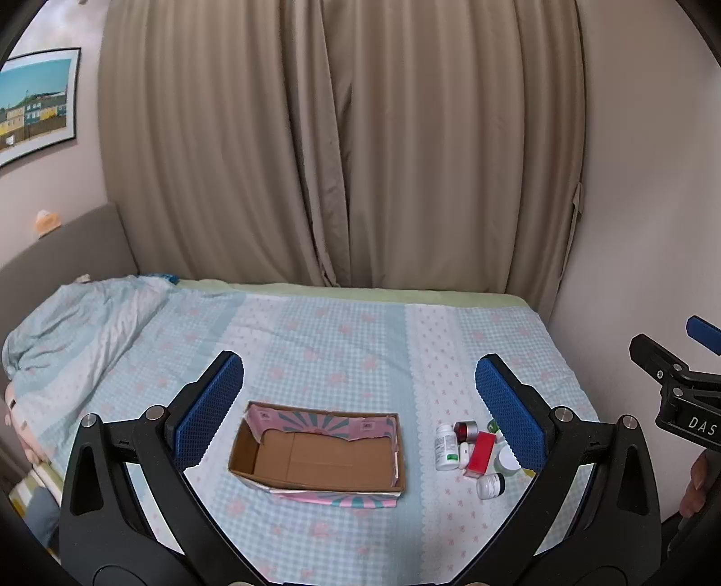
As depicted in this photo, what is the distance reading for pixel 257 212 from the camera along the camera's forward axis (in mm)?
920

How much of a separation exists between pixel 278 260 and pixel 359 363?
51.7 centimetres

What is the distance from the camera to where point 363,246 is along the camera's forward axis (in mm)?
999

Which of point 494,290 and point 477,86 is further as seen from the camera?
point 494,290

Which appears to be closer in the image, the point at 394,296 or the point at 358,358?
the point at 358,358

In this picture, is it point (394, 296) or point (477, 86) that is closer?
point (477, 86)

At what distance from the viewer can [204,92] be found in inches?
27.06

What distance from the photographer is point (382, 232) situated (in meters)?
0.97

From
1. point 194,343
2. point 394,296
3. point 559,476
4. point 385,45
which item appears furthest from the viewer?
point 394,296

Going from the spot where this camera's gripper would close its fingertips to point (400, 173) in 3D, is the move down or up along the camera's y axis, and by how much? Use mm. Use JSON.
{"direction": "up", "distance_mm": 377}

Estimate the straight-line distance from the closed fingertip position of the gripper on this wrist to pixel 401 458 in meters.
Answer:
0.44

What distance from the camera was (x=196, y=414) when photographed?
6.9 cm

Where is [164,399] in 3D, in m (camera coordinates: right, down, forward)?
(-0.561, 0.339, 0.594)

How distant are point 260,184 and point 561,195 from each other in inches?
43.13

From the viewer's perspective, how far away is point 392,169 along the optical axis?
0.85 m

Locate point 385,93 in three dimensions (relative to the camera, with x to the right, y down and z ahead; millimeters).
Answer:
(77, -585, 728)

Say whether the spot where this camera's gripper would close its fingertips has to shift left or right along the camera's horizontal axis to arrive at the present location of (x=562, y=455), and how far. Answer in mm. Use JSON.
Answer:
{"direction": "right", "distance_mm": 53}

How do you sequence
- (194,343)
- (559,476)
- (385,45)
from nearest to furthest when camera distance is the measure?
(559,476), (385,45), (194,343)

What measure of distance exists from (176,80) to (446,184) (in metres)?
1.09

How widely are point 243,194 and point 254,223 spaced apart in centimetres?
12.0

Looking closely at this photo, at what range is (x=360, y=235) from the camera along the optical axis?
979mm

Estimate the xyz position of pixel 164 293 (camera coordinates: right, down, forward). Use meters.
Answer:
(-0.857, 0.055, 0.994)

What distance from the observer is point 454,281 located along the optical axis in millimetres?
990

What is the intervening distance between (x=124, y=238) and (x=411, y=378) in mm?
1432

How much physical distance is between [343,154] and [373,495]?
3.020ft

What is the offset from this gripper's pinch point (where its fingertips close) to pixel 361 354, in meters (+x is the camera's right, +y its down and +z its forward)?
(0.002, 0.178, 0.652)

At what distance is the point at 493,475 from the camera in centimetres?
42.6
